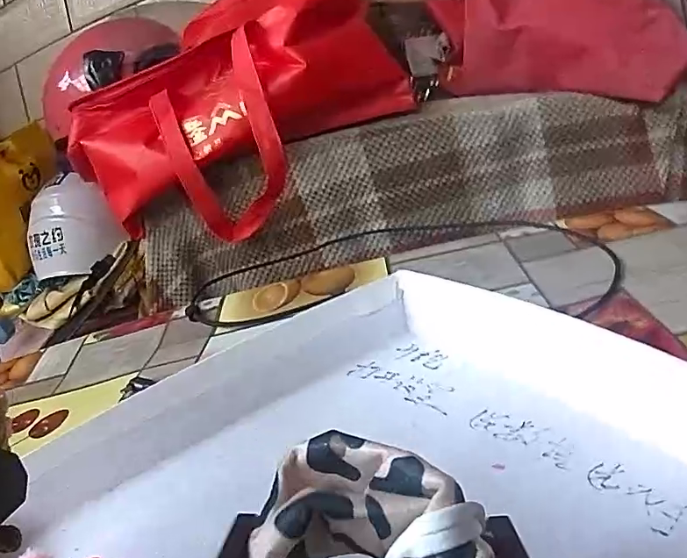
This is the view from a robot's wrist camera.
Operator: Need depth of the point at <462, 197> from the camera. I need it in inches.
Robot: 23.4 in
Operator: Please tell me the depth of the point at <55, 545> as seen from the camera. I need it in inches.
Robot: 8.7 in
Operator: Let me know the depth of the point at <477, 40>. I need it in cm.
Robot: 56.9 cm
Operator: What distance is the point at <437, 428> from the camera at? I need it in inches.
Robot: 9.5 in
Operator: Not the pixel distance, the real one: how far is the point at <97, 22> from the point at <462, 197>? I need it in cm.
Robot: 75.5 cm
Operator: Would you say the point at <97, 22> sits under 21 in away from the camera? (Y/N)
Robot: N
